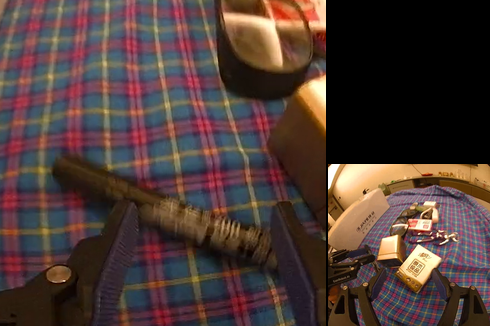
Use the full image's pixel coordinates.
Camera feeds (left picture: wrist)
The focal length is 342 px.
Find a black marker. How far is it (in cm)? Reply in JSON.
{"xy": [160, 210], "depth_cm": 12.5}
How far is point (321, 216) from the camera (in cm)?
13.4
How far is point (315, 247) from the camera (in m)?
0.087
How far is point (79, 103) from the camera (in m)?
0.157
